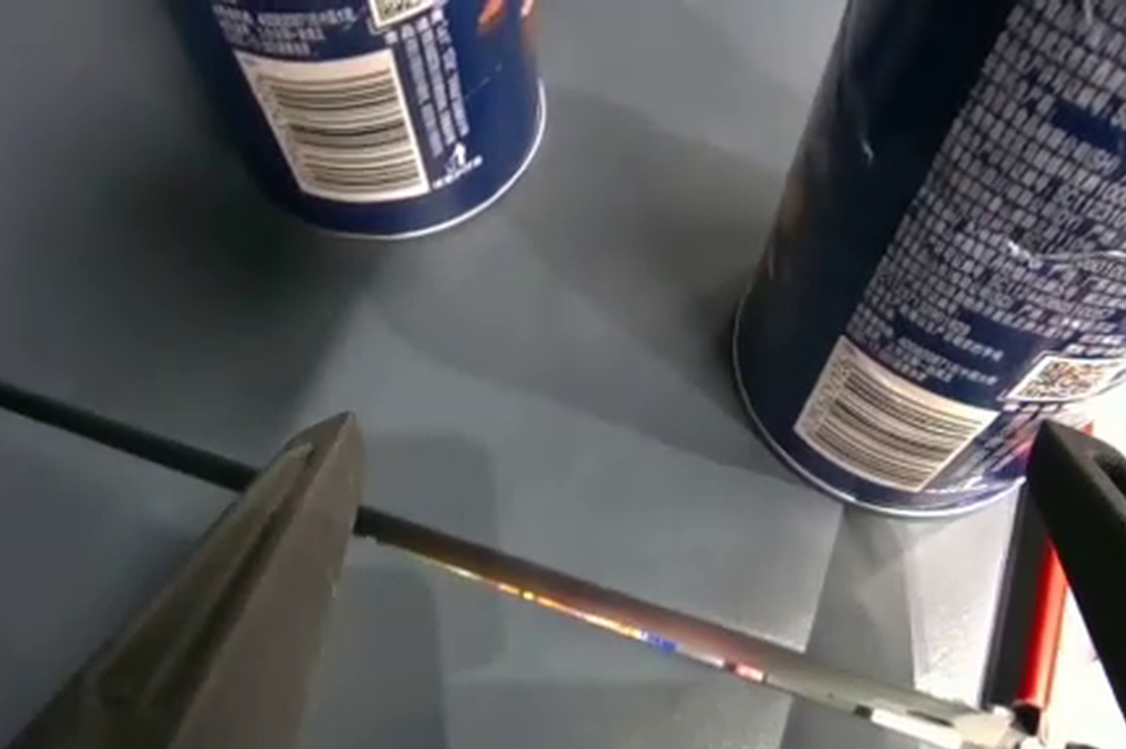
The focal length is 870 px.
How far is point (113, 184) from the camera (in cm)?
19.0
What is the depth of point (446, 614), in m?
0.159
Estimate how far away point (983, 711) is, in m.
0.156
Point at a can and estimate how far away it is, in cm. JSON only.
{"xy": [381, 95], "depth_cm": 14.9}
